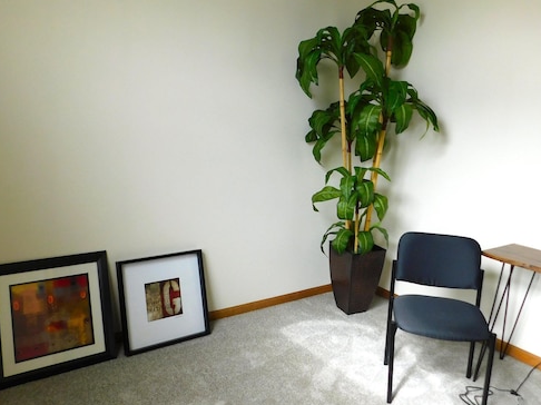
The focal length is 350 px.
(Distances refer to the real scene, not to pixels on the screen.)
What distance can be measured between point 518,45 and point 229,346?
2.66 meters

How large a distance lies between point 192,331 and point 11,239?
1228mm

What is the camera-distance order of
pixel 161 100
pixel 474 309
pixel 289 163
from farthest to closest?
pixel 289 163, pixel 161 100, pixel 474 309

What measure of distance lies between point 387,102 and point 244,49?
1112 millimetres

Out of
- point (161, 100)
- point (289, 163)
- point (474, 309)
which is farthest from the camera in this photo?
point (289, 163)

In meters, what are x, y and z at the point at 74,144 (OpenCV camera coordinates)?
(-1.17, -0.35, 2.13)

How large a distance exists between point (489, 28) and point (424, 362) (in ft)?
7.20

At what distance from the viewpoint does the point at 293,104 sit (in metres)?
2.79

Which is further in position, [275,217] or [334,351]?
[275,217]

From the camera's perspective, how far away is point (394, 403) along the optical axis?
73.6 inches

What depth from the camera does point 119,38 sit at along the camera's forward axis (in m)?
2.15

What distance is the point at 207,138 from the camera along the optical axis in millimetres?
2497

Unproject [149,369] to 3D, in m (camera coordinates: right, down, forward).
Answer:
(-0.71, 0.98, 2.18)

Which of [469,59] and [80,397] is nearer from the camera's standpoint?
[80,397]

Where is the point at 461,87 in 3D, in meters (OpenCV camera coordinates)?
(1.37, -0.83, 2.41)

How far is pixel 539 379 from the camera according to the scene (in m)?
2.07

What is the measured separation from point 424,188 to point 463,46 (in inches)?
42.4

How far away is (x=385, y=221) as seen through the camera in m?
3.10

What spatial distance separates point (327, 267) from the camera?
3.21 meters

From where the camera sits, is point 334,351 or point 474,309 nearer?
point 474,309

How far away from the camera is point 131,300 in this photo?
237 cm

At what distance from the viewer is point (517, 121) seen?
2126mm

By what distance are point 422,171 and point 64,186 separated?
8.28 ft
